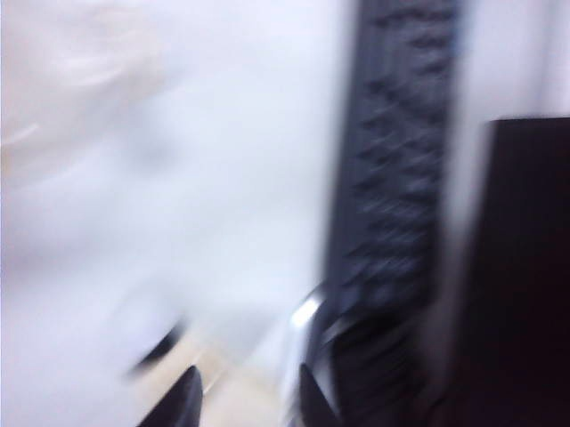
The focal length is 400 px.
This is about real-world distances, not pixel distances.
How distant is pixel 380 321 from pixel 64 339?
190 millimetres

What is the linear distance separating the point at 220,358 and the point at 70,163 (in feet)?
0.41

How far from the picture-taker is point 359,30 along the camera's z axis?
0.24 metres

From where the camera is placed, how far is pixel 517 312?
212mm

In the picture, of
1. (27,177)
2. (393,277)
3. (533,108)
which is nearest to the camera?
(27,177)

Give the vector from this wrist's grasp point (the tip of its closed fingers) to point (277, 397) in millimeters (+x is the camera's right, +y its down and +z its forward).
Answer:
(1, 77, 155)

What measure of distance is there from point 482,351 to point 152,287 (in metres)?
0.18

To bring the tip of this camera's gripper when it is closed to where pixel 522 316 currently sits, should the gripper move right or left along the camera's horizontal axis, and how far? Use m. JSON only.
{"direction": "right", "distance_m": 0.129}

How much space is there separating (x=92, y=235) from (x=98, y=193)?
0.056ft

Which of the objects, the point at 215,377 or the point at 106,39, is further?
the point at 215,377

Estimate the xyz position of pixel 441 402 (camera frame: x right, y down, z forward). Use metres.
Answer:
(0.114, 0.144, 0.307)

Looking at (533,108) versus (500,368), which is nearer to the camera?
(500,368)

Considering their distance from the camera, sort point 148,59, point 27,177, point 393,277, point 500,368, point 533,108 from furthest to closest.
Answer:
point 533,108 > point 393,277 > point 500,368 > point 148,59 > point 27,177

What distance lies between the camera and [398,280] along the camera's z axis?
0.921 ft

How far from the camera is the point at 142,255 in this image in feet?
0.59

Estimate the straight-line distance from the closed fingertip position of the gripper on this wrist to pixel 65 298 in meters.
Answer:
0.10

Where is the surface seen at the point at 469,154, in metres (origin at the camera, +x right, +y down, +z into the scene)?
(0.144, -0.047, 0.327)

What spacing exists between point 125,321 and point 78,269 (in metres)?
0.03

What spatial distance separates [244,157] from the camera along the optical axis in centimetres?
21.1

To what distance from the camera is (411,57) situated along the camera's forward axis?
26.7 cm

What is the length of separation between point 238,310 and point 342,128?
12.4 cm

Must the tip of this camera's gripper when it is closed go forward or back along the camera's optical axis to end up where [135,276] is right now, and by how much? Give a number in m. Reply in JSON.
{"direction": "forward", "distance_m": 0.082}

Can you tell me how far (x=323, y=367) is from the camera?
0.871ft

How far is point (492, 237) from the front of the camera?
0.23 metres

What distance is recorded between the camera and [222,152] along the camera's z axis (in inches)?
7.92

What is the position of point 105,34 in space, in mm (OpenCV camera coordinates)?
(-71, -69, 157)

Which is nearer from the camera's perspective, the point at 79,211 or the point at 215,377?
the point at 79,211
